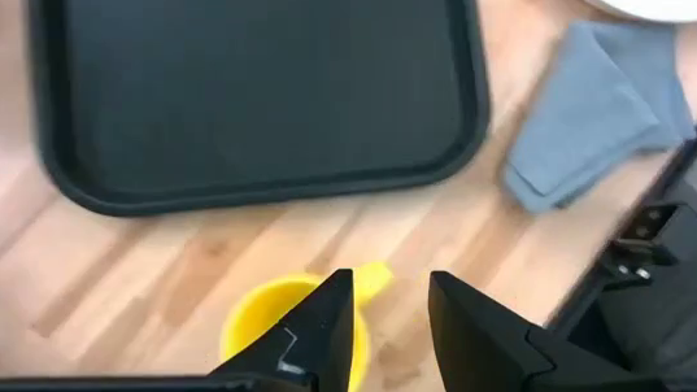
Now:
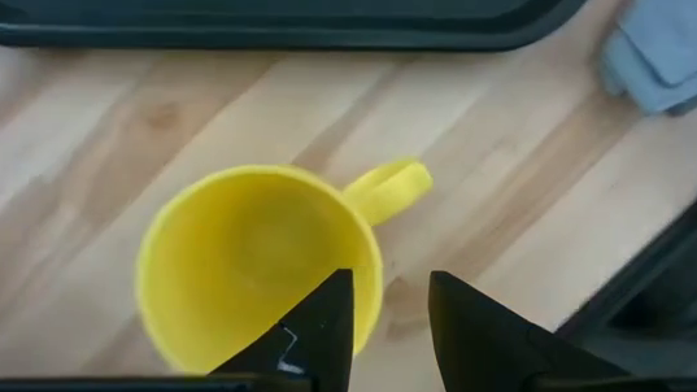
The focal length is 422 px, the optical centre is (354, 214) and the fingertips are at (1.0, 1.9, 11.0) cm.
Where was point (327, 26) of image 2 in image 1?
[318, 183]
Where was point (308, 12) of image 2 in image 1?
[305, 174]
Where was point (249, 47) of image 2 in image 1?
[270, 201]
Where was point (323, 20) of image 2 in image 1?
[315, 179]
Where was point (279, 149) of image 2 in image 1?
[293, 263]
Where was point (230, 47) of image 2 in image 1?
[257, 203]
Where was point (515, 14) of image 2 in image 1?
[440, 159]
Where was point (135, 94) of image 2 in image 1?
[197, 237]
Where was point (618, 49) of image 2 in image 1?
[508, 176]
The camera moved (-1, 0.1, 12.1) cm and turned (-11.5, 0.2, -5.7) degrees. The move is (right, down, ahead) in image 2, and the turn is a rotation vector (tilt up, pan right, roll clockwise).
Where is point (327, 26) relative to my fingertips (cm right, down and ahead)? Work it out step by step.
Same point in image 1: (318, 183)
Lens distortion: small
Corrected for the turn = (318, 183) rotated by (11.5, -0.2, 5.7) degrees = (323, 92)
Disparity in y = 92 − 26 = 66 px
Pixels from centre = 92 − 214 = -122 px
Depth = (focal length × move down − pixels from centre × move ahead) ÷ disparity = (422 × 0.1 − (-122) × 12.1) ÷ 66 = (42.2 − (-1476.2)) ÷ 66 = 1518.4 ÷ 66 = 23.0 cm
Right of the camera = (x − centre x) × depth ÷ focal length = (327 − 354) × 23.0 ÷ 422 = -1.5 cm
Down from the camera = (y − centre y) × depth ÷ focal length = (26 − 214) × 23.0 ÷ 422 = -10.2 cm
From the fingertips = (right, down, depth) − fingertips = (-1.5, -10.2, 23.0) − (1.0, 1.9, 11.0) = (-2.5, -12.1, 12.0) cm
Between the fingers? no
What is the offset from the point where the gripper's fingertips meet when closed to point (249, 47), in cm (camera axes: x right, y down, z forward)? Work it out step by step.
Same point in image 1: (270, 201)
Lens distortion: small
Corrected for the turn = (270, 201) rotated by (11.5, -0.2, 5.7) degrees = (272, 106)
Disparity in y = 106 − 47 = 59 px
Pixels from centre = 106 − 214 = -108 px
Depth = (focal length × move down − pixels from centre × move ahead) ÷ disparity = (422 × 0.1 − (-108) × 12.1) ÷ 59 = (42.2 − (-1306.8)) ÷ 59 = 1349 ÷ 59 = 22.9 cm
Right of the camera = (x − centre x) × depth ÷ focal length = (249 − 354) × 22.9 ÷ 422 = -5.7 cm
Down from the camera = (y − centre y) × depth ÷ focal length = (47 − 214) × 22.9 ÷ 422 = -9.1 cm
From the fingertips = (right, down, depth) − fingertips = (-5.7, -9.1, 22.9) − (1.0, 1.9, 11.0) = (-6.7, -11.0, 11.9) cm
Between the fingers? no
